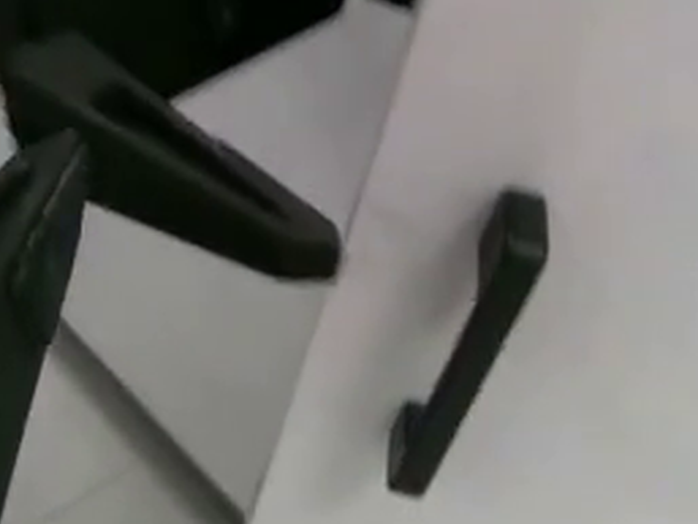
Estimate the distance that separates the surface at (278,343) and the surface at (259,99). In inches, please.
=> 7.3 in.
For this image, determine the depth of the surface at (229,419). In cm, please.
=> 74.7 cm.
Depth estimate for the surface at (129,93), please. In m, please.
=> 0.159 m.
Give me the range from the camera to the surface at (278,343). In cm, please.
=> 66.1 cm.
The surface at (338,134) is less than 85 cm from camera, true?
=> Yes.
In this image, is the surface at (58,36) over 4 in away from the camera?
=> Yes.
